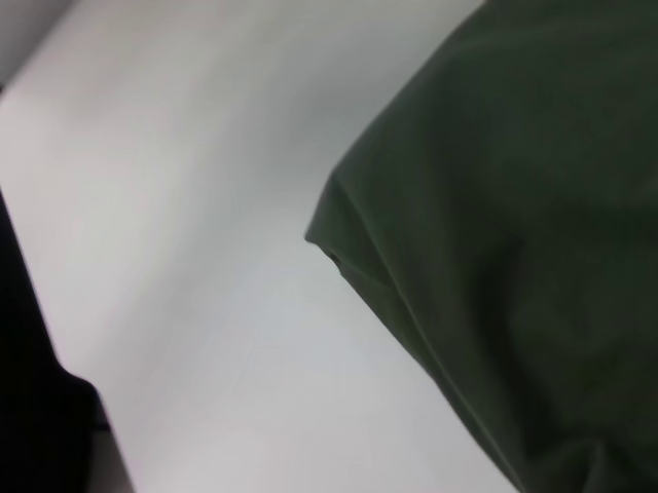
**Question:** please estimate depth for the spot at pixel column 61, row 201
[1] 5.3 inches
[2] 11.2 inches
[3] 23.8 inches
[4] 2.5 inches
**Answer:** 3

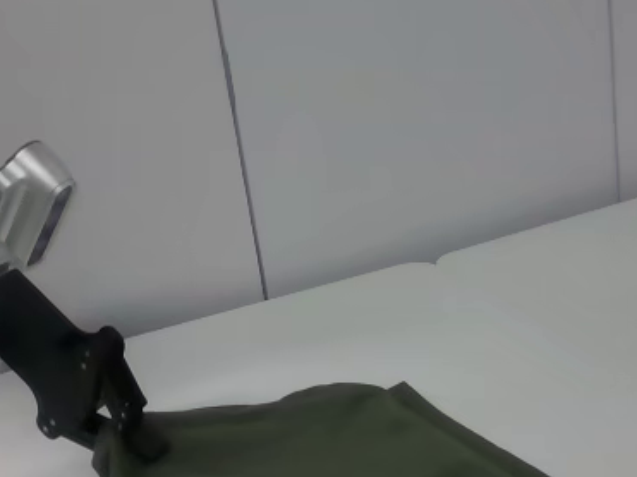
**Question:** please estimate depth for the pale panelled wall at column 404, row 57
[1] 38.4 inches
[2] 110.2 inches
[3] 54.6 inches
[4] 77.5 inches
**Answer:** 1

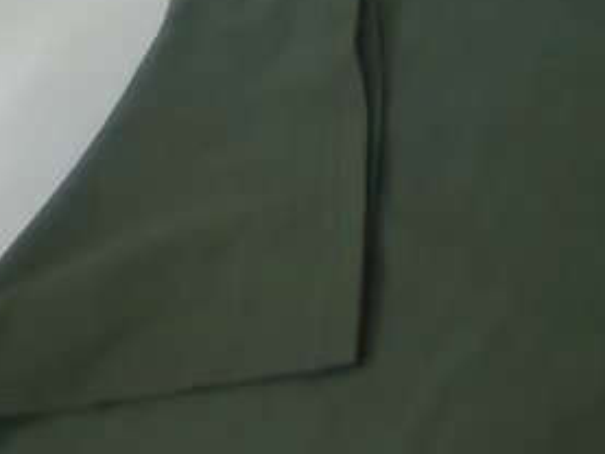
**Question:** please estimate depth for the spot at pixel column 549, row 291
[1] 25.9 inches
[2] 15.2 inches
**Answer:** 2

